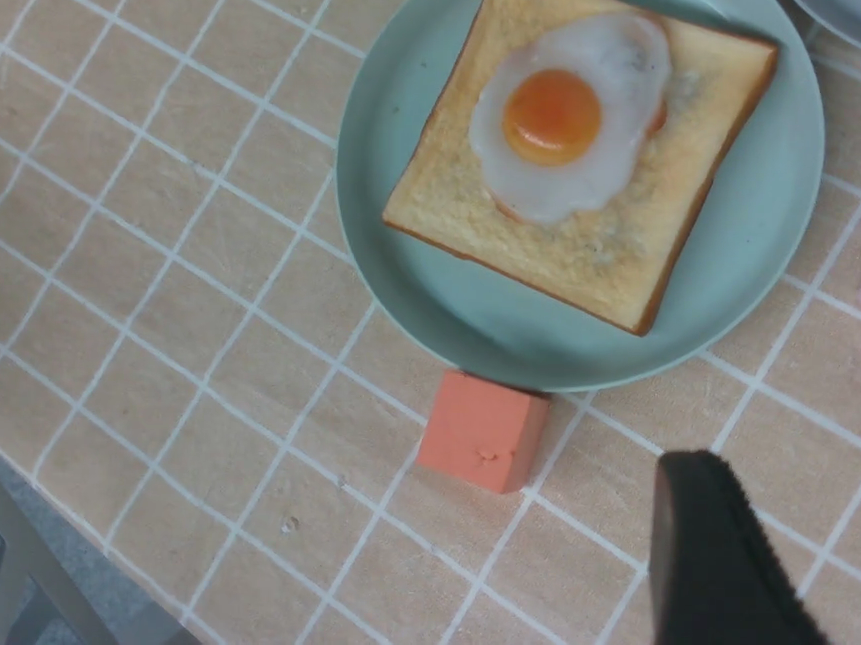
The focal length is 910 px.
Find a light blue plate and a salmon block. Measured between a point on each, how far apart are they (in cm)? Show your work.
Light blue plate: at (496, 328), depth: about 36.1 cm
Salmon block: at (487, 421), depth: about 32.2 cm
Difference in the image plane: about 3.2 cm
Depth difference = 36.1 - 32.2 = 3.9 cm
Distance = sqrt(difference in the image plane^2 + depth difference^2) = sqrt(3.2^2 + 3.9^2) = 5.0 cm
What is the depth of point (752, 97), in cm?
33.4
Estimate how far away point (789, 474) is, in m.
0.325
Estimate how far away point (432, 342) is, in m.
0.350
